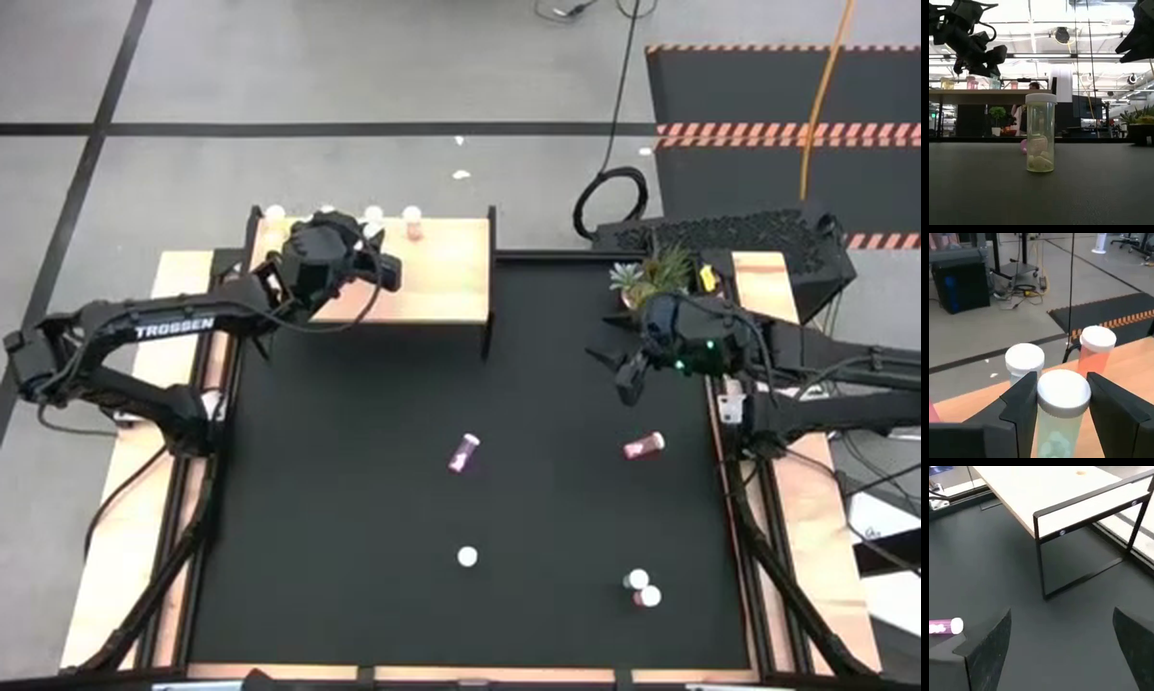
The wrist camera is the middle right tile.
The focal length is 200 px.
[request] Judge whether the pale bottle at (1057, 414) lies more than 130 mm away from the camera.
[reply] no
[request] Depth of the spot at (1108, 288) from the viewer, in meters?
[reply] 2.663
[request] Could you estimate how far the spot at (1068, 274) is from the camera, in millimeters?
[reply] 3010
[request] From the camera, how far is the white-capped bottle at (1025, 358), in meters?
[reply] 0.137
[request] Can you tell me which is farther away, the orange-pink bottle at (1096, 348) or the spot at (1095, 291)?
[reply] spot at (1095, 291)
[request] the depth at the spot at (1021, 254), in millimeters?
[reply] 3236
